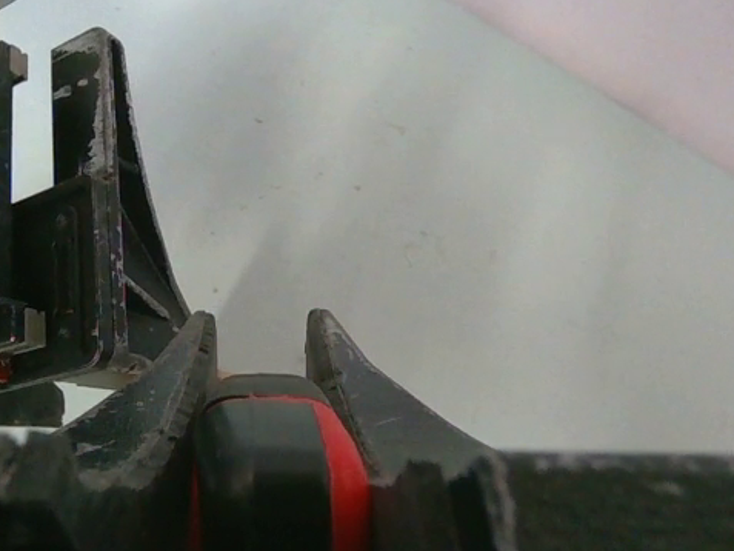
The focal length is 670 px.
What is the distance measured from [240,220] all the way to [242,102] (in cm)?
9.9

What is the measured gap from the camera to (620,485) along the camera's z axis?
0.118 feet

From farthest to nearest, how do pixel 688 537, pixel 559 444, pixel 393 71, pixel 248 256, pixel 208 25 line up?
pixel 393 71 > pixel 208 25 > pixel 559 444 > pixel 248 256 > pixel 688 537

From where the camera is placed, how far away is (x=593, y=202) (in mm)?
550

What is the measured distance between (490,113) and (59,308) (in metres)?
0.454

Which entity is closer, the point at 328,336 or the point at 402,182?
the point at 328,336

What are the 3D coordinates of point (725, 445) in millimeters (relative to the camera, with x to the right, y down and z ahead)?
(235, 112, 485)

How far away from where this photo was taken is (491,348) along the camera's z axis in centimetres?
44.5

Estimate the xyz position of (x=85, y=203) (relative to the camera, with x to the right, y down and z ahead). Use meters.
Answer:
(-0.072, -0.018, 0.160)

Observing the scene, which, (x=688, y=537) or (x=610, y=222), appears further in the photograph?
(x=610, y=222)

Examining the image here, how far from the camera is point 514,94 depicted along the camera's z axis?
0.575 meters

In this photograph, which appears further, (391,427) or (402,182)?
(402,182)

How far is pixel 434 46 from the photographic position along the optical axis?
1.856ft

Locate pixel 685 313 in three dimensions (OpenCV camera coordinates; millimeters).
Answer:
(232, 27, 531)

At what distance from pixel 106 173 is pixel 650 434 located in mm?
408

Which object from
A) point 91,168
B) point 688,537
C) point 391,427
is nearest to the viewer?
point 688,537

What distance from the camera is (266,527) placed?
0.229ft

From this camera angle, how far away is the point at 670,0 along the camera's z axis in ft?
1.823

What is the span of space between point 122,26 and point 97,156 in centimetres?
32.7

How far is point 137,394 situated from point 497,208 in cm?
43.7

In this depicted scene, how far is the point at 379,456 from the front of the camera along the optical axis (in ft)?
0.245

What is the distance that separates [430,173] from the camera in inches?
19.50

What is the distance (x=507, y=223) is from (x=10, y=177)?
39.1 centimetres
